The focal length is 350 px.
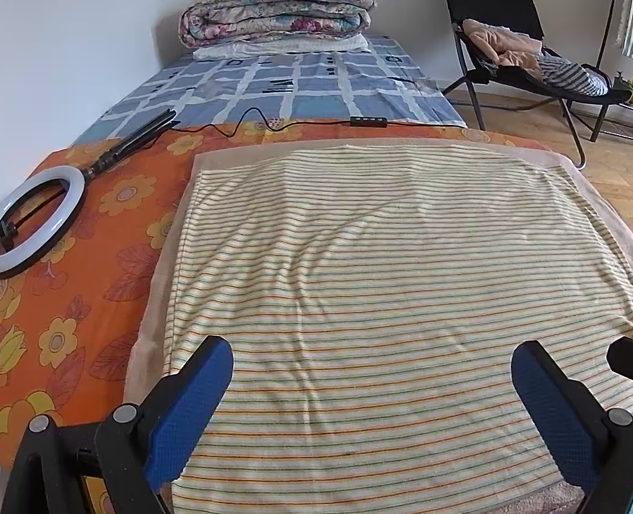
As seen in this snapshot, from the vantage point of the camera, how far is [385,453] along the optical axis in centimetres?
22.2

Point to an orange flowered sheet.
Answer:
[28, 317]

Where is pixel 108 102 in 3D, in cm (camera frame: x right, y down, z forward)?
(-66.1, -45.8, 86.0)

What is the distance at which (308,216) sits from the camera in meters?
0.40

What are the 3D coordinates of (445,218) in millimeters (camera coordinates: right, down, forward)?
(153, -46, 395)

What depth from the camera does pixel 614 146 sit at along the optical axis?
1.31m

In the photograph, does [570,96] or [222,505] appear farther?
[570,96]

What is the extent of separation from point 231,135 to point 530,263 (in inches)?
20.46

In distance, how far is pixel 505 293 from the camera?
31.4cm

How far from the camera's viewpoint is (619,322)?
10.51 inches

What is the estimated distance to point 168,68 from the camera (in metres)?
1.16

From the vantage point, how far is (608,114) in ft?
4.95

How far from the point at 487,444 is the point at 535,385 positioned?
180mm

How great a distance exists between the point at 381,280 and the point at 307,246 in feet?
0.28

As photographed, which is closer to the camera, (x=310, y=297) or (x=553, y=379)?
(x=553, y=379)

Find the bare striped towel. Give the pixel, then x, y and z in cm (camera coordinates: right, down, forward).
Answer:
(379, 294), at (5.9, 3.6, 32.2)

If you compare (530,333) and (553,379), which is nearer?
(553,379)

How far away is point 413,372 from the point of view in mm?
264

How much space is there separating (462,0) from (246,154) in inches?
56.22
